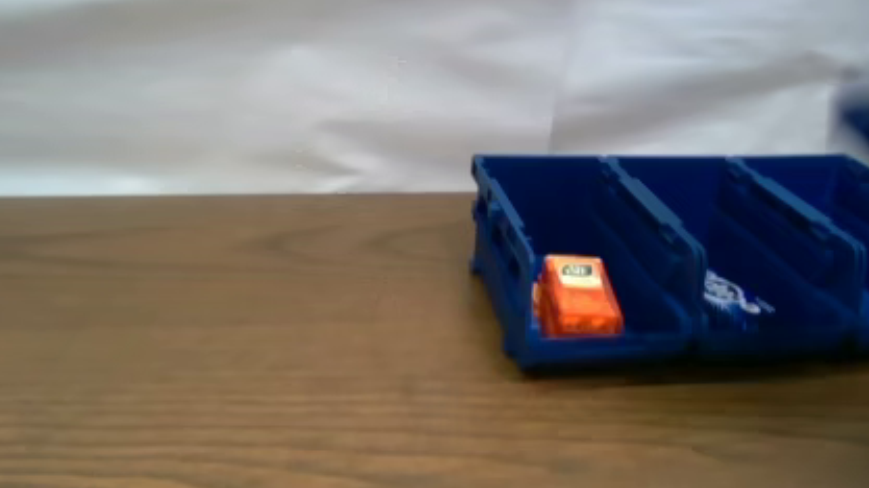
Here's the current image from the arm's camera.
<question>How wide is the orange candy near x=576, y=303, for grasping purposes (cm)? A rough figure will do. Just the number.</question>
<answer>5</answer>
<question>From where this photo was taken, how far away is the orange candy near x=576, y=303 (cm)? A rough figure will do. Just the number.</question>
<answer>39</answer>
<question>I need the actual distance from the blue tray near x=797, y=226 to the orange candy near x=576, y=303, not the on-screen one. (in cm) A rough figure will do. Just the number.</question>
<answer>16</answer>
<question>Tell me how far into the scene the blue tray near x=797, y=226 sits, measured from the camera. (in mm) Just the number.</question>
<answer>424</answer>
